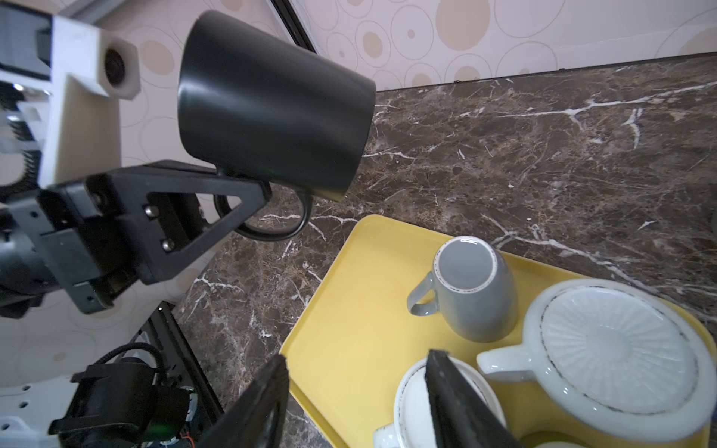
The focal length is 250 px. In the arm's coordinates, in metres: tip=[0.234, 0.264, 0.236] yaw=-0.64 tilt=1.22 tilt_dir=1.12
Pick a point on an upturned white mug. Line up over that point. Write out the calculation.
Upturned white mug: at (415, 403)
Spot straight below the gripper: (460, 417)
Offset right in the image ≈ -0.020 m
Offset up in the image ≈ 0.004 m
Image right, in the arm's axes = (cos(yaw), sin(yaw)) = (cos(-0.64), sin(-0.64)) = (0.802, -0.597)
Image up, in the arm's axes = (-sin(yaw), cos(yaw)) = (0.597, 0.802)
Move = offset right * image right + offset up * image up = -0.020 * (0.802, -0.597) + 0.004 * (0.597, 0.802) = (-0.014, 0.015) m
New position = tip + move = (0.234, 0.264) + (-0.014, 0.015) = (0.220, 0.279) m
Distance to move = sqrt((-0.014)^2 + 0.015^2) = 0.021 m
Already lined up (within 0.02 m)? 0.021 >= 0.02, so no
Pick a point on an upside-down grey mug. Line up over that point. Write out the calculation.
Upside-down grey mug: at (473, 286)
Spot straight below the gripper: (460, 417)
Offset right in the image ≈ 0.048 m
Offset up in the image ≈ 0.072 m
Image right, in the arm's axes = (cos(yaw), sin(yaw)) = (cos(-0.64), sin(-0.64)) = (0.802, -0.597)
Image up, in the arm's axes = (-sin(yaw), cos(yaw)) = (0.597, 0.802)
Move = offset right * image right + offset up * image up = 0.048 * (0.802, -0.597) + 0.072 * (0.597, 0.802) = (0.081, 0.029) m
New position = tip + move = (0.234, 0.264) + (0.081, 0.029) = (0.315, 0.293) m
Distance to move = sqrt(0.081^2 + 0.029^2) = 0.086 m
Already lined up (within 0.02 m)? 0.086 >= 0.02, so no
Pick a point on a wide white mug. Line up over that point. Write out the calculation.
Wide white mug: at (621, 357)
Spot straight below the gripper: (460, 417)
Offset right in the image ≈ 0.119 m
Offset up in the image ≈ 0.018 m
Image right, in the arm's axes = (cos(yaw), sin(yaw)) = (cos(-0.64), sin(-0.64)) = (0.802, -0.597)
Image up, in the arm's axes = (-sin(yaw), cos(yaw)) = (0.597, 0.802)
Move = offset right * image right + offset up * image up = 0.119 * (0.802, -0.597) + 0.018 * (0.597, 0.802) = (0.106, -0.057) m
New position = tip + move = (0.234, 0.264) + (0.106, -0.057) = (0.340, 0.207) m
Distance to move = sqrt(0.106^2 + (-0.057)^2) = 0.120 m
Already lined up (within 0.02 m)? 0.120 >= 0.02, so no
